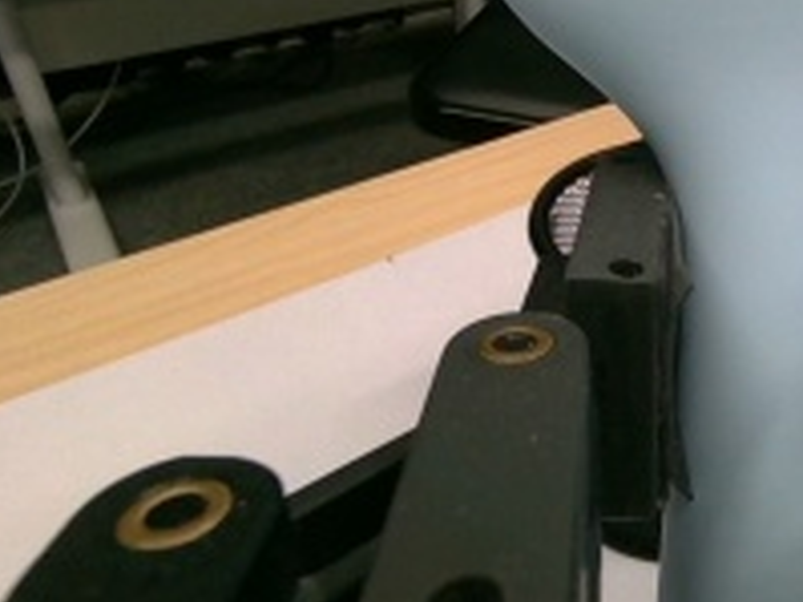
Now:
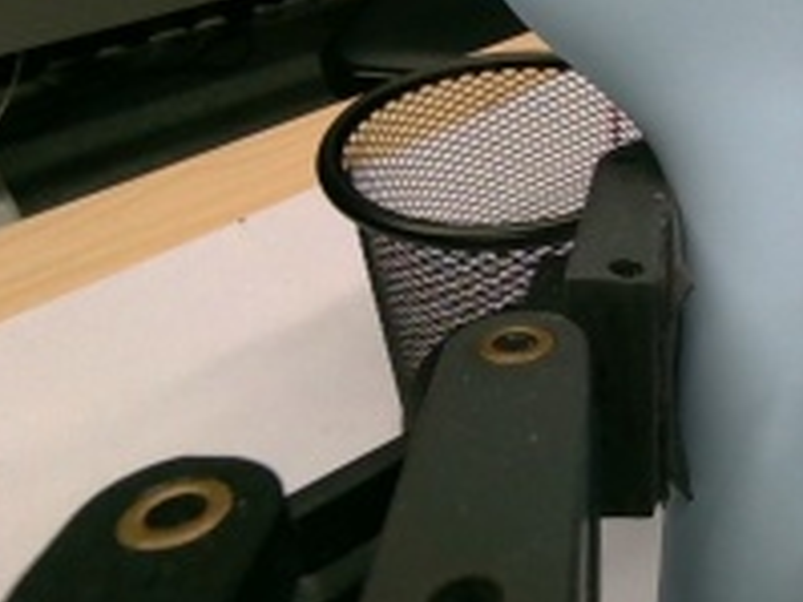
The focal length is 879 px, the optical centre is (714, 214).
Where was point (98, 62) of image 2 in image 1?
[184, 73]
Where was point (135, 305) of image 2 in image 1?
[296, 329]
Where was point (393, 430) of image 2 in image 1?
hidden
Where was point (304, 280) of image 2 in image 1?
[446, 320]
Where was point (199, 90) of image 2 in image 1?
[276, 107]
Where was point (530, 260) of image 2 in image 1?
hidden
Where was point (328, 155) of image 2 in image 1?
[532, 226]
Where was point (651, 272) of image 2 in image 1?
on the gripper
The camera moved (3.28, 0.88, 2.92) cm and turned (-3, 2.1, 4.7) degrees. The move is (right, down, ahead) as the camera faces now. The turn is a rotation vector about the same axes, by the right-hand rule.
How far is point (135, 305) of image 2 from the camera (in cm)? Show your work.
Match in image 1: (296, 329)
Lens distortion: small
Corrected for the turn = (296, 329) rotated by (3, -2.1, -4.7) degrees = (268, 320)
Shift in x = 268 − 135 = 133 px
Pixels from centre = 268 − 714 = -446 px
Depth = (focal length × move right − pixels from centre × move ahead) ÷ shift = (879 × 3.28 − (-446) × 2.92) ÷ 133 = (2883.12 − (-1302.32)) ÷ 133 = 4185.44 ÷ 133 = 31.5 cm
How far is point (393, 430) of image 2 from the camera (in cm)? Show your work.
Match in image 1: hidden, so can't triangulate
Estimated depth ≈ 26.3 cm
